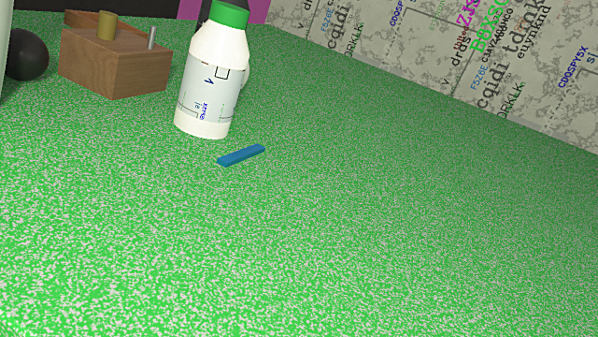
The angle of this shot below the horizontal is 22 deg.
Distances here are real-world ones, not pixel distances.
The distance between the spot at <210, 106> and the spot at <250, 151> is 48 mm.
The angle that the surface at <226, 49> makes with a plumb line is 28 deg.
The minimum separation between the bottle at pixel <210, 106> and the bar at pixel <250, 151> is 25 mm.
